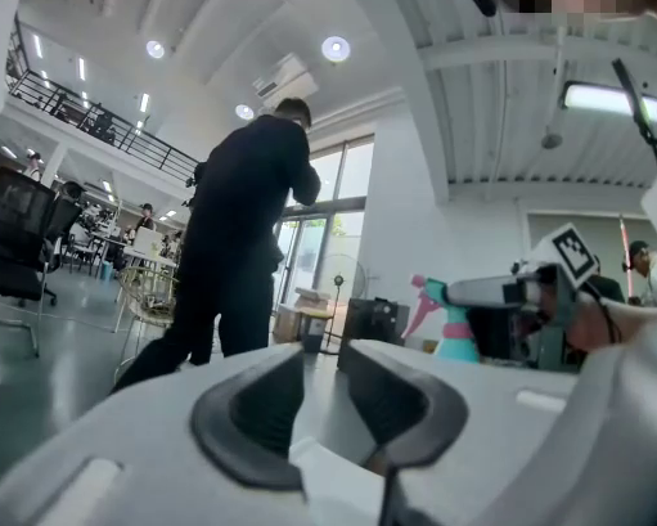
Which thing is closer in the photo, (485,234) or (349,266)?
(485,234)

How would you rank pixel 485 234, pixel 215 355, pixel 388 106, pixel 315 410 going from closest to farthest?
pixel 315 410 → pixel 215 355 → pixel 485 234 → pixel 388 106

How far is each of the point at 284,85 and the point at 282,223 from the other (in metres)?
3.44

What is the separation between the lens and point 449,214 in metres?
2.53

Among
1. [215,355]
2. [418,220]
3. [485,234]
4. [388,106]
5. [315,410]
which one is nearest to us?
[315,410]

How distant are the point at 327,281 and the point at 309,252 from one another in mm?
818

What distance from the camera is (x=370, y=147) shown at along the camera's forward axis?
391.7 cm

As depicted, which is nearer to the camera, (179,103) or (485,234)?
(485,234)

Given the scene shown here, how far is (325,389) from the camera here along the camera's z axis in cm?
158.3

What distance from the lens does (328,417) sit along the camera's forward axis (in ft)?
3.80

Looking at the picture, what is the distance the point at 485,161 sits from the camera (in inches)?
73.53

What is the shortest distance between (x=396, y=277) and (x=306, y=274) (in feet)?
6.29

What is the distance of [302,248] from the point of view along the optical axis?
4.27 meters

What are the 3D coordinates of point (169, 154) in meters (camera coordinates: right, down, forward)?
(-4.505, -3.000, 3.972)

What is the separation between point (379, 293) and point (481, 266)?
1.45 m

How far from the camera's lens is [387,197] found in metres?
3.11

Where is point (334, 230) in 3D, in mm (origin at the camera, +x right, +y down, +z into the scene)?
(136, -657, 3906)

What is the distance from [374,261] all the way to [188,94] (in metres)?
7.04

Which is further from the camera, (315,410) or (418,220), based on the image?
(418,220)

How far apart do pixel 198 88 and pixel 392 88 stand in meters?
5.72

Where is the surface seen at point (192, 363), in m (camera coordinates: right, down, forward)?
(-1.029, 0.794, 1.215)

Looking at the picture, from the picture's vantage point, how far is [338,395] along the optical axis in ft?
4.95

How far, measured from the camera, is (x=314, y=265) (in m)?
3.98
